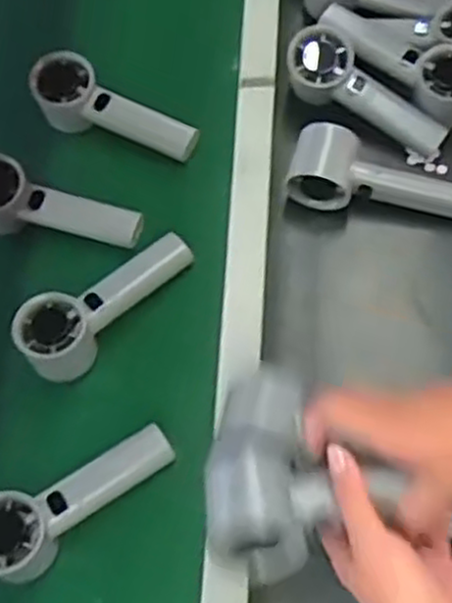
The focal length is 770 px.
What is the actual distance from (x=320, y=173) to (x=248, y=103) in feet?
0.384

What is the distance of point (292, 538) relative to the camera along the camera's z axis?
45.3 cm

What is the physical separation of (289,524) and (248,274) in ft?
0.869

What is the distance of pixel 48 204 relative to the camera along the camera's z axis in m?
0.692

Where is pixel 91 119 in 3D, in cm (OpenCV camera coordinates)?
(-12.4, -16.9, 72.2)

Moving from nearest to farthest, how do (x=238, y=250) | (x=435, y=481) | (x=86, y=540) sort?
(x=435, y=481), (x=86, y=540), (x=238, y=250)

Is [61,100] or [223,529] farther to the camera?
[61,100]

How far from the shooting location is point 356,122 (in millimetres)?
693

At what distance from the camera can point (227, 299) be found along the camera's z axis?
66.5cm

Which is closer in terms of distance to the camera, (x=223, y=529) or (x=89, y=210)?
(x=223, y=529)

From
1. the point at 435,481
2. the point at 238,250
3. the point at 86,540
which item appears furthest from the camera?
the point at 238,250

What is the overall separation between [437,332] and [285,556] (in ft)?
0.908

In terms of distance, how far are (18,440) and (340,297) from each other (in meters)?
0.324

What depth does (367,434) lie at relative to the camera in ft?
1.486

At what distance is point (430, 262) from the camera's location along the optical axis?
2.180 ft

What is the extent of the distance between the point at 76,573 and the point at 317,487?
0.806ft

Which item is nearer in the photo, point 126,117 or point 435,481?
point 435,481

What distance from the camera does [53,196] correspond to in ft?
2.273

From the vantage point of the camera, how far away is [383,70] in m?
0.684

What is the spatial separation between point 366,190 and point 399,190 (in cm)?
2.9

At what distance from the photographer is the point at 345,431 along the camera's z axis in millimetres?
459

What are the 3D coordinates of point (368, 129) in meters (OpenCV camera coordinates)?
(0.129, -0.156, 0.689)

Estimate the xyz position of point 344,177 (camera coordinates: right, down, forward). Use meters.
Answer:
(0.102, -0.106, 0.652)
